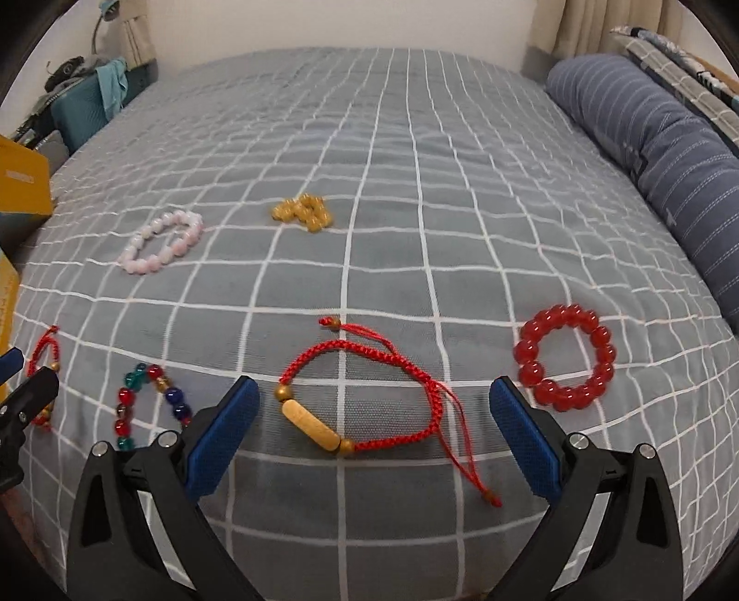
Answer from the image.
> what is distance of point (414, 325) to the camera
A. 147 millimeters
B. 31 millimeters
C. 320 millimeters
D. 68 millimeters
A
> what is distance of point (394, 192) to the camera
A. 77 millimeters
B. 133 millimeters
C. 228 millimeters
C
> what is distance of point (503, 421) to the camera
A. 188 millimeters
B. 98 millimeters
B
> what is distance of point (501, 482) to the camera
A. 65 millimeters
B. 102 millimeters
B
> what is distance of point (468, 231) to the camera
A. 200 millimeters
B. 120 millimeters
A
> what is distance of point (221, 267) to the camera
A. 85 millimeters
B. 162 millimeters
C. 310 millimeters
B
